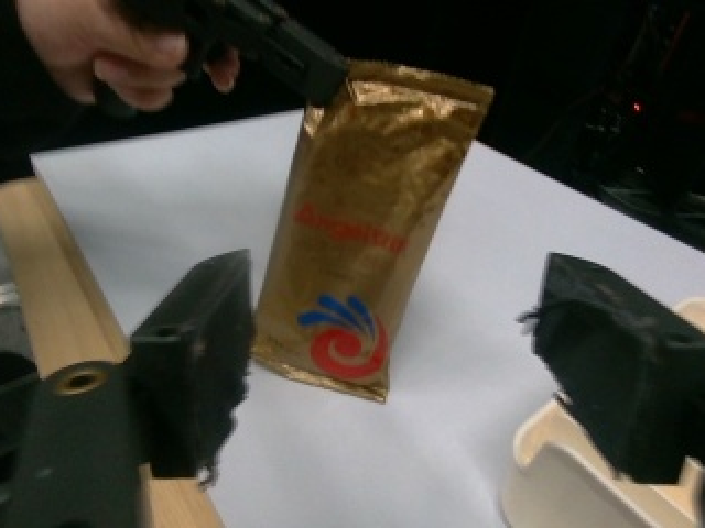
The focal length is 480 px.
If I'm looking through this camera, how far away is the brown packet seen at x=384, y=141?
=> 23.5 cm
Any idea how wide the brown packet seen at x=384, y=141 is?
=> 8.3 cm
